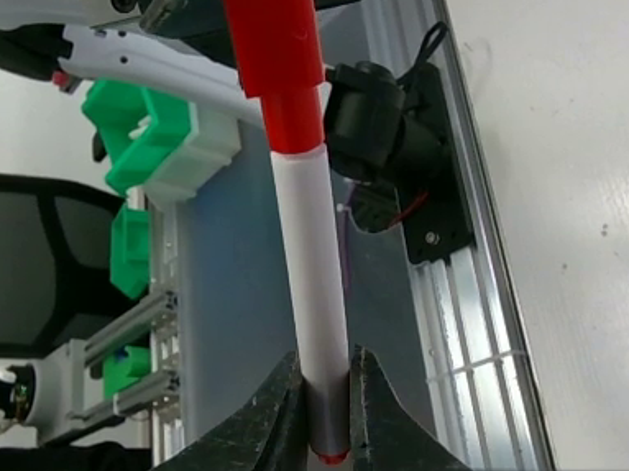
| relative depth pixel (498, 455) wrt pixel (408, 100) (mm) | -150 |
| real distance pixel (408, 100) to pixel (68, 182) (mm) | 1133 |
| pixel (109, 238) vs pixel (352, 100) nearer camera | pixel (352, 100) |
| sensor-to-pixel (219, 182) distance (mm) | 923 |
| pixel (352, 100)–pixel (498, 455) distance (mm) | 305 |
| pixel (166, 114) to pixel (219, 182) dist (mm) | 131 |
